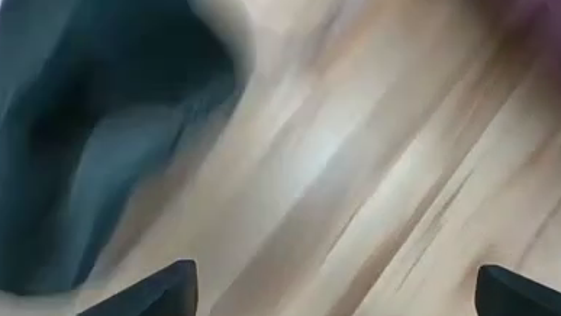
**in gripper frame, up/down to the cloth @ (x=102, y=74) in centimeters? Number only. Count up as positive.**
3.5

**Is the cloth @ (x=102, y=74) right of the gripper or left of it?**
left

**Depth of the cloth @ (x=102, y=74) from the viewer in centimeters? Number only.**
26.9

